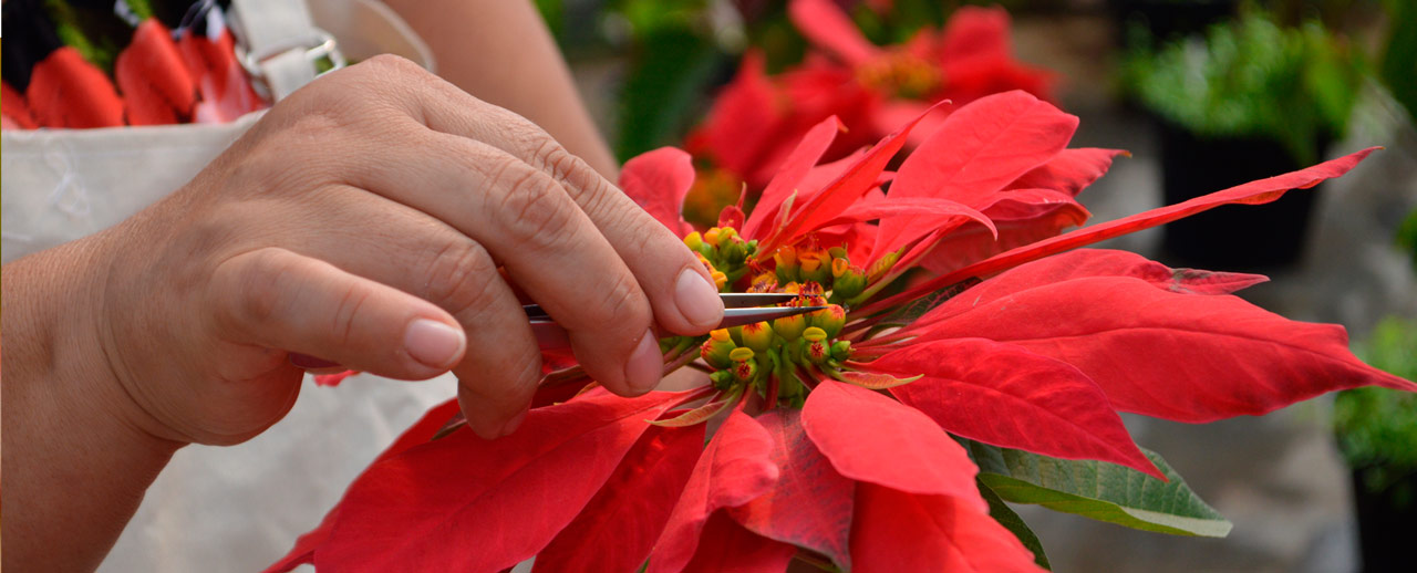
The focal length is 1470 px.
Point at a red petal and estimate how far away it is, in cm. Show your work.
Location: (1138, 224)
Edge pixels: (861, 309), (1376, 147)
Span in pixels = sqrt((1376 - 861)^2 + (309 - 147)^2) = 540 px
Physical span ≈ 12.0 cm
Distance from the camera = focal length * physical span / span in pixels = 1470 * 12.0 / 540 = 32.7 cm
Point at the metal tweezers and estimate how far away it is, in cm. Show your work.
Location: (732, 315)
Edge pixels: (533, 330), (825, 308)
Span in pixels = sqrt((825 - 533)^2 + (330 - 308)^2) = 293 px
Physical span ≈ 7.0 cm
Distance from the camera = focal length * physical span / span in pixels = 1470 * 7.0 / 293 = 35.1 cm
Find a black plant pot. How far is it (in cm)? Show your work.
Location: (1231, 221)
Edge pixels: (1160, 138), (1296, 259)
Span in pixels = sqrt((1296 - 1160)^2 + (259 - 138)^2) = 182 px
Physical span ≈ 14.3 cm
Distance from the camera = focal length * physical span / span in pixels = 1470 * 14.3 / 182 = 115.5 cm
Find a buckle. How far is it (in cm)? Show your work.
Location: (312, 55)
Edge pixels: (241, 66), (338, 49)
Span in pixels = sqrt((338 - 241)^2 + (66 - 49)^2) = 98 px
Physical span ≈ 3.4 cm
Distance from the camera = focal length * physical span / span in pixels = 1470 * 3.4 / 98 = 51.0 cm
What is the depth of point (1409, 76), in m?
0.773
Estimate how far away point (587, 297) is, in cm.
32.7
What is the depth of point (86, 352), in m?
0.359
